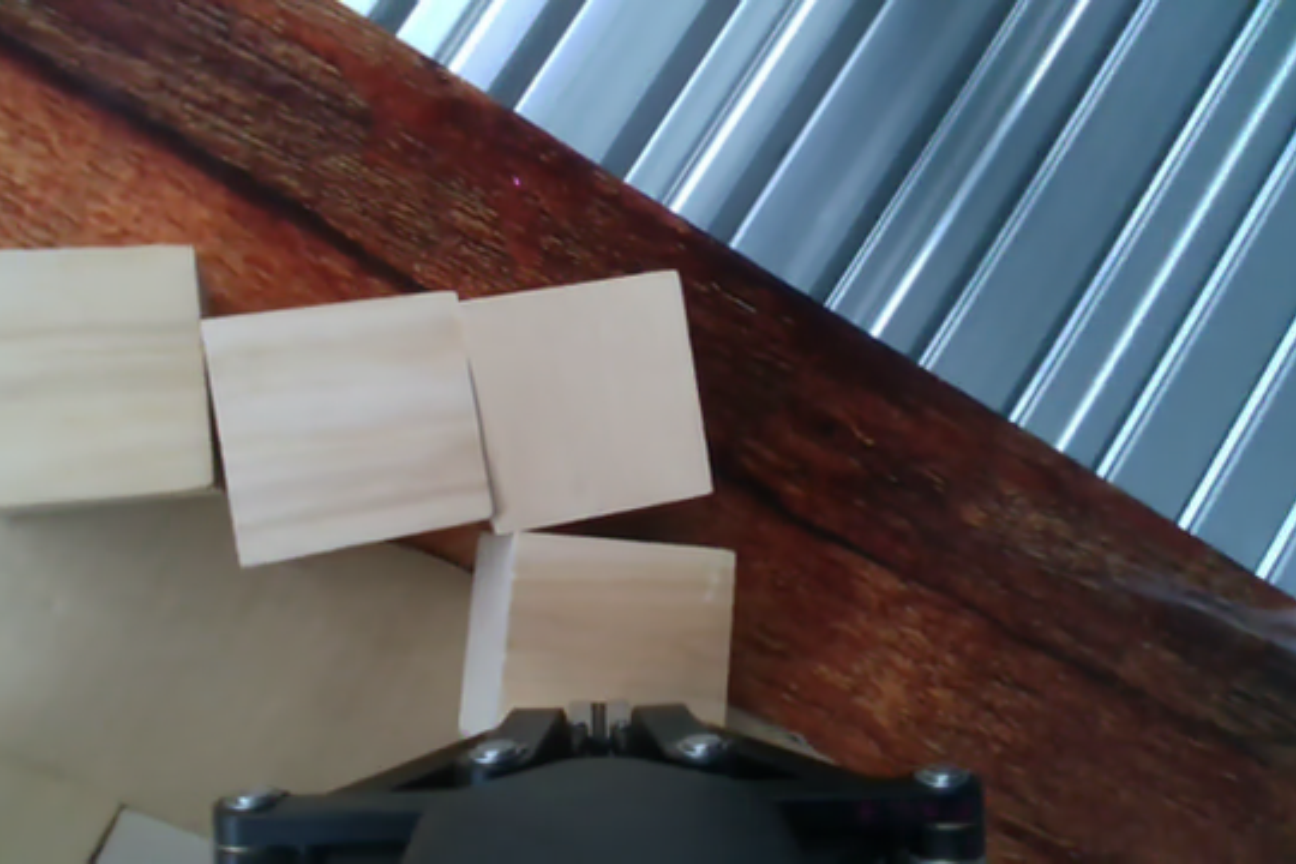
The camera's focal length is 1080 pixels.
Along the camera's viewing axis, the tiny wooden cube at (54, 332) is 24.4 centimetres out.
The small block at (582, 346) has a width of 5.6 centimetres.
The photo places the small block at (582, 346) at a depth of 27.6 centimetres.
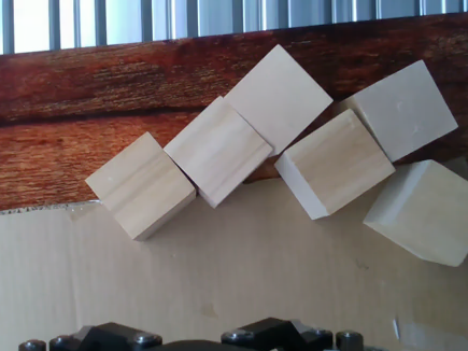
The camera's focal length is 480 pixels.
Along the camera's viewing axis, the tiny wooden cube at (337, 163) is 36.5 centimetres out.
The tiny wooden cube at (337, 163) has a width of 7.6 centimetres.
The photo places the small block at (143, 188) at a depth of 36.1 centimetres.
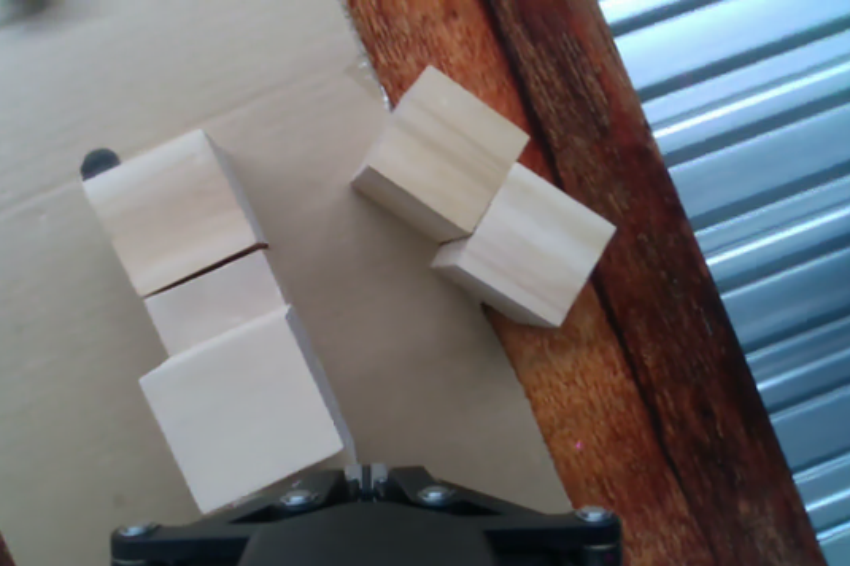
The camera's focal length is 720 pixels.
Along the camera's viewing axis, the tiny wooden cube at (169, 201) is 33.0 centimetres out.
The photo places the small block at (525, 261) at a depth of 34.8 centimetres.
